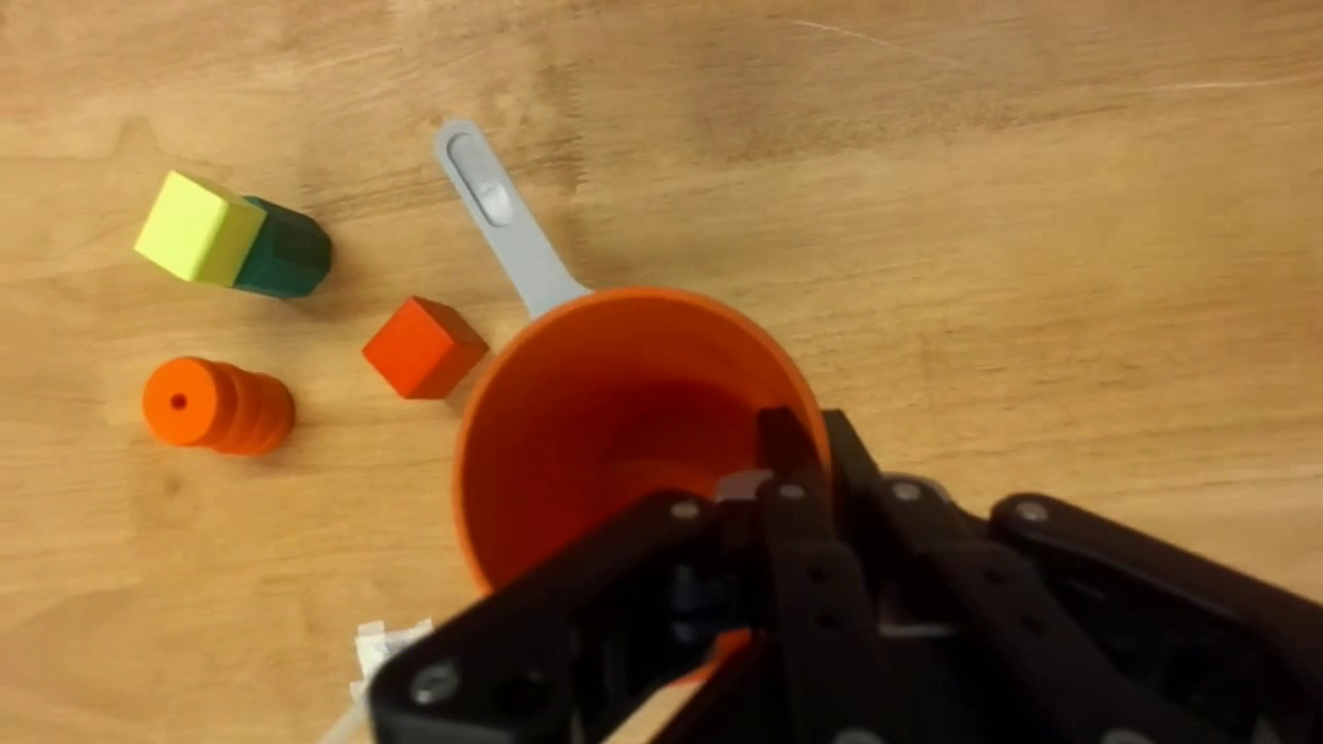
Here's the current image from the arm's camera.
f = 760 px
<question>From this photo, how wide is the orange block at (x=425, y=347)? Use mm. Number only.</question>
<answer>40</answer>
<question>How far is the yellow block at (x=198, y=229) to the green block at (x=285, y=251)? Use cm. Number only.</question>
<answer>3.8</answer>
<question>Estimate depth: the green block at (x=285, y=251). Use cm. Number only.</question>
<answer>31.7</answer>
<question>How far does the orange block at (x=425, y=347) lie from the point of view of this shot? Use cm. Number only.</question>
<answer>30.0</answer>
